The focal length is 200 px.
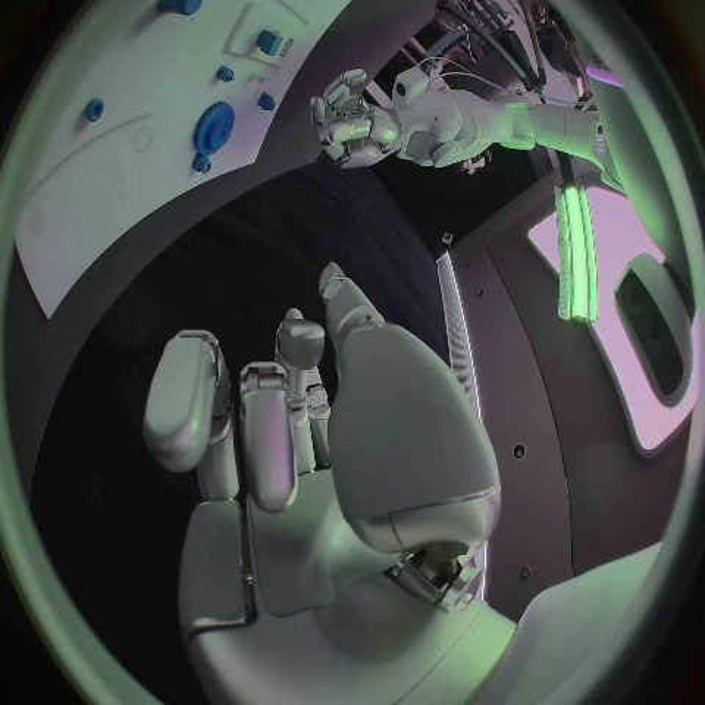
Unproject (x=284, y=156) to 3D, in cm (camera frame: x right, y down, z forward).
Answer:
(-16.3, -40.4, 40.2)

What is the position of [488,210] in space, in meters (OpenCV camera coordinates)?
(2.020, -1.621, 2.144)

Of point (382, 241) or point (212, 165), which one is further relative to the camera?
point (382, 241)

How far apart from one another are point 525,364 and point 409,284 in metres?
1.142

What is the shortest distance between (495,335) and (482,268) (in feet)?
2.886

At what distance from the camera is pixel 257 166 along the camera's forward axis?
1.105 ft

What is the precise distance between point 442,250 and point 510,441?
2.524 metres

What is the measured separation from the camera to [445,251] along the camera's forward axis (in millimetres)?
2782

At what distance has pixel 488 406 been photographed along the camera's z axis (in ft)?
4.247

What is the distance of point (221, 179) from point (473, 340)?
203.6cm

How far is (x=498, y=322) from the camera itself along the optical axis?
5.018 ft

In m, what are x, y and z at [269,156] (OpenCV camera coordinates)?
(-0.176, -0.354, 0.345)

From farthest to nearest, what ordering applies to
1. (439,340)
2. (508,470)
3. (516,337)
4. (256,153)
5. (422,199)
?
(422,199) → (439,340) → (516,337) → (508,470) → (256,153)

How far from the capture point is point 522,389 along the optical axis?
112.3cm

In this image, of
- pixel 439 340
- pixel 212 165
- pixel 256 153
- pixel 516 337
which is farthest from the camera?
pixel 439 340

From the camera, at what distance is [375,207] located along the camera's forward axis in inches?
71.73

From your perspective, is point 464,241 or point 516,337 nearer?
point 516,337

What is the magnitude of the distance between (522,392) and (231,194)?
5.894 feet

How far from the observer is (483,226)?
2.242 metres

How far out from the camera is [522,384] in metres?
1.142

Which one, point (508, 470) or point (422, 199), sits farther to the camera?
point (422, 199)

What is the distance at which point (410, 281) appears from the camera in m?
1.775

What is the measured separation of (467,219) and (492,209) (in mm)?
404
